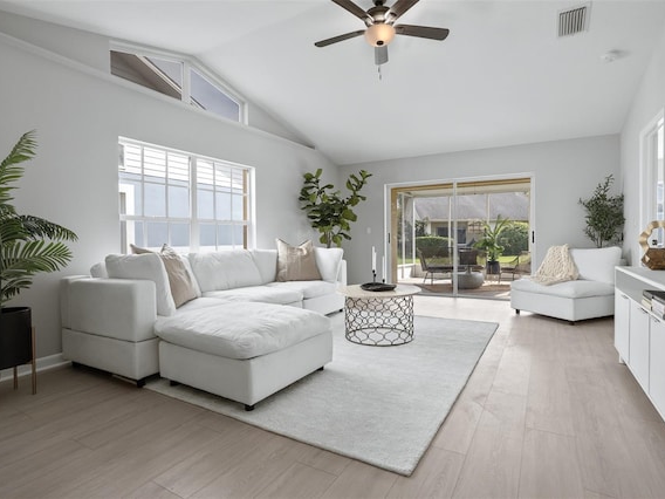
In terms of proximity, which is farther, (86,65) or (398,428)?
(86,65)

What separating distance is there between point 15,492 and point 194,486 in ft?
2.31

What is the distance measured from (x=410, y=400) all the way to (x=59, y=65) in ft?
12.3

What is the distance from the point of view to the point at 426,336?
3.70 m

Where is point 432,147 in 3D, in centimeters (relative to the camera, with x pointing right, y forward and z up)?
(161, 601, 164)

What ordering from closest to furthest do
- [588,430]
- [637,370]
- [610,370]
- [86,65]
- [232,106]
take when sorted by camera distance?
[588,430] < [637,370] < [610,370] < [86,65] < [232,106]

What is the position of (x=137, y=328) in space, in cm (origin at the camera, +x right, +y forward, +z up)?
(-130, 255, -53)

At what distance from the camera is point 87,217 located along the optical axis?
11.0 ft

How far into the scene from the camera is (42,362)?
9.81 ft

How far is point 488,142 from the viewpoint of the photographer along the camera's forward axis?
222 inches

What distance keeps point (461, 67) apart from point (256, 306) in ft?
11.0

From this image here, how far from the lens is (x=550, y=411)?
2.10 metres

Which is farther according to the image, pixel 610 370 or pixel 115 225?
pixel 115 225

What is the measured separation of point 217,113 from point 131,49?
113 cm

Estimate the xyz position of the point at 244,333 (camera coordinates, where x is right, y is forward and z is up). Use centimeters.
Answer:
(-51, 220, -49)

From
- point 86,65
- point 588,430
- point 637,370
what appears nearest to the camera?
point 588,430

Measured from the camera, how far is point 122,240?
3.77 m

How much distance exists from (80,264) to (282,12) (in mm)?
2890

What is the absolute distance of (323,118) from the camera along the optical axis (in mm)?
5526

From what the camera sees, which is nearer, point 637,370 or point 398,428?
point 398,428

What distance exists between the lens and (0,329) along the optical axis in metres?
2.36

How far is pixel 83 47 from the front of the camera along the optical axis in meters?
3.41

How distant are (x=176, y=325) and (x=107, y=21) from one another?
108 inches
